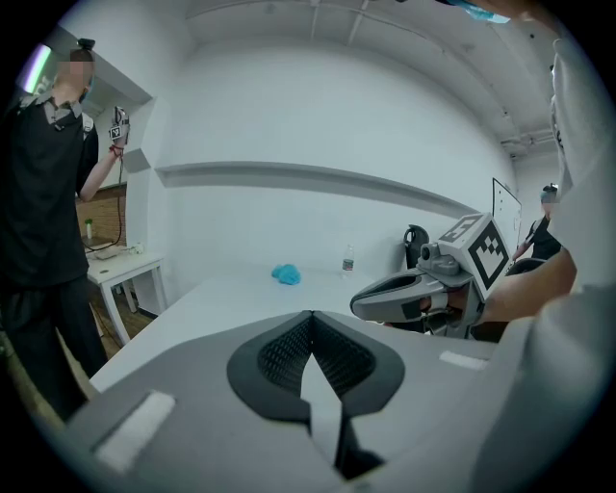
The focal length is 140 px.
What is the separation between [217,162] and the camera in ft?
2.823

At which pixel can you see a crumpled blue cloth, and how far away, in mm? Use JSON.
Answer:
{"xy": [286, 275], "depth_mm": 749}

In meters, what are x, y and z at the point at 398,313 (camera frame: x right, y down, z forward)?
(0.091, 0.071, 0.128)

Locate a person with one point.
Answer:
[44,194]

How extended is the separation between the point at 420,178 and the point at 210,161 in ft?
5.473

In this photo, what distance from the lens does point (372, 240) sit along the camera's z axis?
3.980 feet

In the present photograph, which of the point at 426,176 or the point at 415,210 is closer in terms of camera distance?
the point at 426,176

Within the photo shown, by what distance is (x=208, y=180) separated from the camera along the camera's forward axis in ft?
3.271

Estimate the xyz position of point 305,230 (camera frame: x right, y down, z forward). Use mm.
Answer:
(-36, -108, 1141)

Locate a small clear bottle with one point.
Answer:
(347, 262)

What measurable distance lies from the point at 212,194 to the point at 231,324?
1.056m

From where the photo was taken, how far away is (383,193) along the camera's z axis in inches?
45.07

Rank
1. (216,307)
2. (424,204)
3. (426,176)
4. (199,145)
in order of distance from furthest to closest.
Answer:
(424,204) → (426,176) → (199,145) → (216,307)

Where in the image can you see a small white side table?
[120, 266]

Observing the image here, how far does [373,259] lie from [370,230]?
0.883ft

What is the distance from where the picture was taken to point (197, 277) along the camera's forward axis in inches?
44.18

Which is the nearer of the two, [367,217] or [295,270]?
[295,270]

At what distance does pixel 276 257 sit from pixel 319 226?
423 millimetres

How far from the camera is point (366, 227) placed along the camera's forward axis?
1.187 metres

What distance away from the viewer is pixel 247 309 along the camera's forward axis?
0.497m

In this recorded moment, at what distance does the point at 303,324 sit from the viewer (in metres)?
0.094
